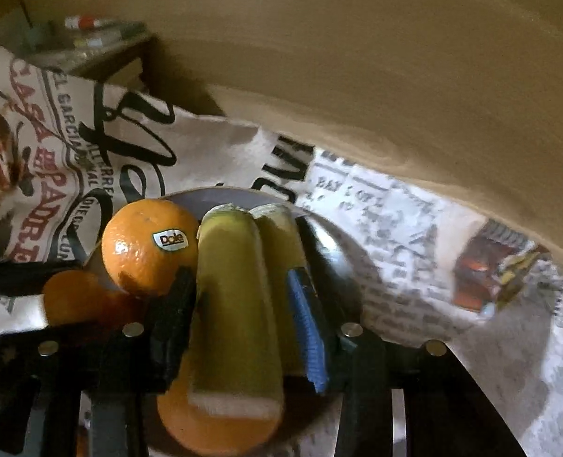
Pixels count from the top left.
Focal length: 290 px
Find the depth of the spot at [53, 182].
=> 8.9 inches.
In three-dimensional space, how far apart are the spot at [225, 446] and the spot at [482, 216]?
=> 10.0 inches.
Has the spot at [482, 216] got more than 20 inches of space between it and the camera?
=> No.
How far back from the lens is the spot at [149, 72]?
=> 9.7 inches.
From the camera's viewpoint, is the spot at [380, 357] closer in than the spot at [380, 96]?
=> Yes.
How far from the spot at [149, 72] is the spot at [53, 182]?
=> 6.1 inches.
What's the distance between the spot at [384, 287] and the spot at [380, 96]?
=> 5.6 inches.
